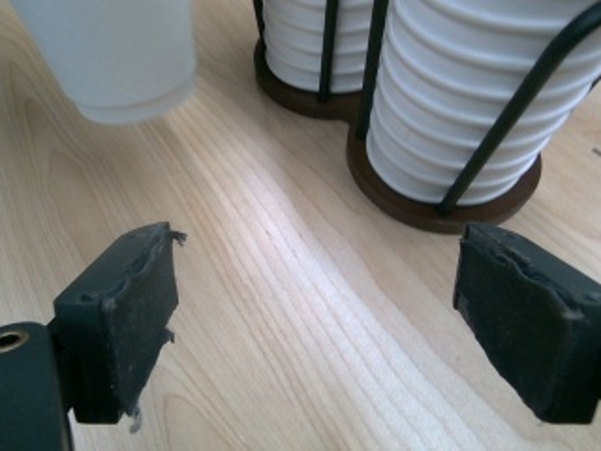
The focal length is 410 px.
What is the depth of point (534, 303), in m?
0.072
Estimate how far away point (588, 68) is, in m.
0.142
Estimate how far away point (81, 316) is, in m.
0.064
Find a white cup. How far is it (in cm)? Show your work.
Pixel: (115, 46)
Edge pixels: (47, 62), (194, 62)
Span in pixels = 194 − 47 = 147 px
True span ≈ 6.0 cm
Depth = focal length × true span / span in pixels = 410 × 6.0 / 147 = 16.7 cm
